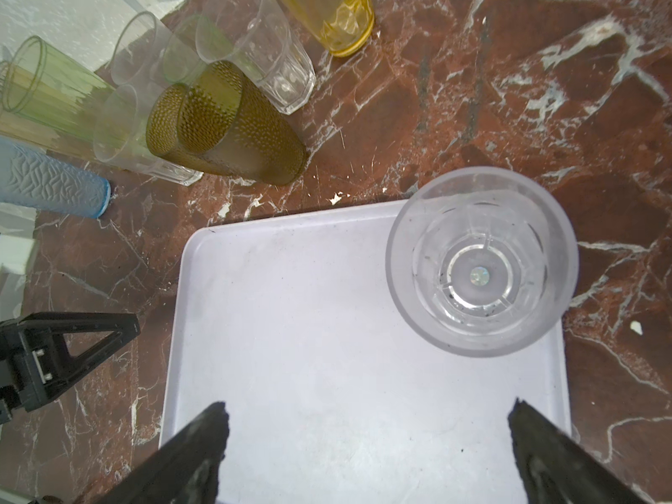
With the camera held level facing south, which way from centre lies the marble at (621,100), west or east?
Answer:
west
If a pointer landed on the amber tumbler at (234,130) when it was meant for the marble, which direction would correct it, right or left?
Answer:
right
If a right-to-left scan line sweeps across the photo, does it pass the gripper before or after the amber tumbler?
Answer:
before
